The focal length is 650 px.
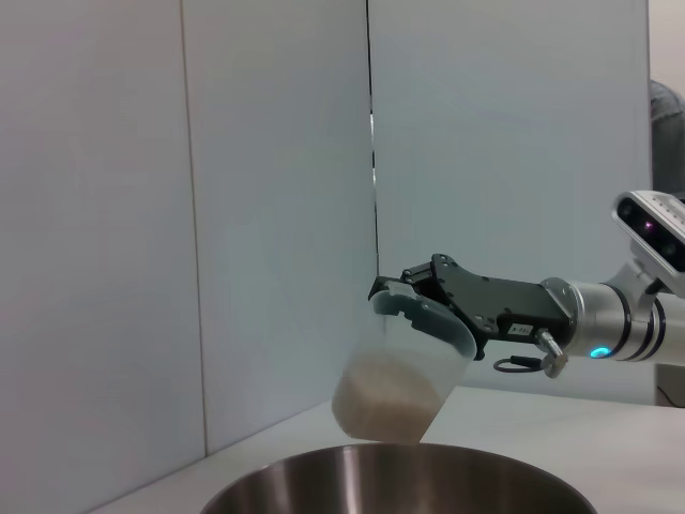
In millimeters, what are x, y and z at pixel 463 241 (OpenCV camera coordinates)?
(194, -28, 985)

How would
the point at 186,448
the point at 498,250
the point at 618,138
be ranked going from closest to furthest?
the point at 186,448 < the point at 618,138 < the point at 498,250

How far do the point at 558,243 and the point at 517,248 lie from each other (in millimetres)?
57

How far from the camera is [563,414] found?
0.811 meters

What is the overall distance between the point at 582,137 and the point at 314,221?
38.0 cm

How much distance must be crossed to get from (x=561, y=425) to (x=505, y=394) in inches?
6.15

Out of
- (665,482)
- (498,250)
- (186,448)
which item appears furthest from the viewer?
(498,250)

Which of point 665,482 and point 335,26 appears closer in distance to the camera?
point 665,482

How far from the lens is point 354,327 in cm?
100.4

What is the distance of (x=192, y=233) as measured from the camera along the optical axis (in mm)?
715

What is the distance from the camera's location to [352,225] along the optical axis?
1006 mm

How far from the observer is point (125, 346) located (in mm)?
638

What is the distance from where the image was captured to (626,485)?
23.41 inches

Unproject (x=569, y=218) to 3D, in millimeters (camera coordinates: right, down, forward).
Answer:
(321, -56, 899)

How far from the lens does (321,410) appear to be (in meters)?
0.883

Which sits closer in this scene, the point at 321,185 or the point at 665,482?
the point at 665,482

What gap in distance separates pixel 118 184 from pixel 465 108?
548mm

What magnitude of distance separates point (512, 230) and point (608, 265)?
13.7cm

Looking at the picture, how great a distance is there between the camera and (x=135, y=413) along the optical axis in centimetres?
64.6

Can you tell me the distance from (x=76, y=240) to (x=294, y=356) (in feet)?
1.192

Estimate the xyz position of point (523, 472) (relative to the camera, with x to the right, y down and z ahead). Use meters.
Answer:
(0.120, 0.135, 0.417)

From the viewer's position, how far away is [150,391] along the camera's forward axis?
663 millimetres
